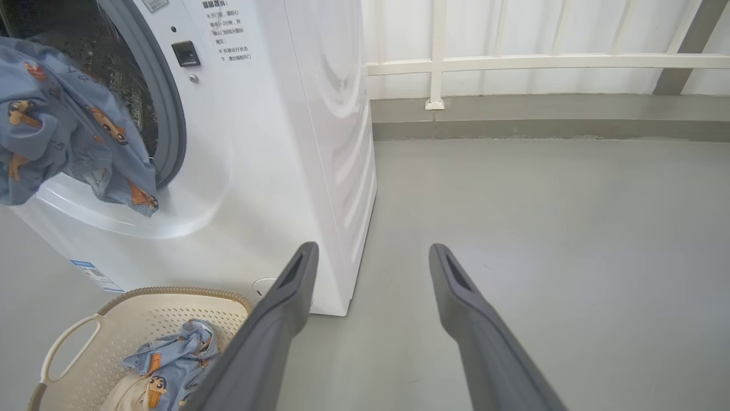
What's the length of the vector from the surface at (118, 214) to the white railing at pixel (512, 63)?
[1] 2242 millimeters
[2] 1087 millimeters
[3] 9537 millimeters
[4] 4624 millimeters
2

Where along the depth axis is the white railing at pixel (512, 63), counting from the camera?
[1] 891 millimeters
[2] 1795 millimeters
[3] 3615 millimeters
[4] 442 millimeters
1

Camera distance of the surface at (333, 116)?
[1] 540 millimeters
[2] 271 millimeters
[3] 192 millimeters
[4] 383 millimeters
4

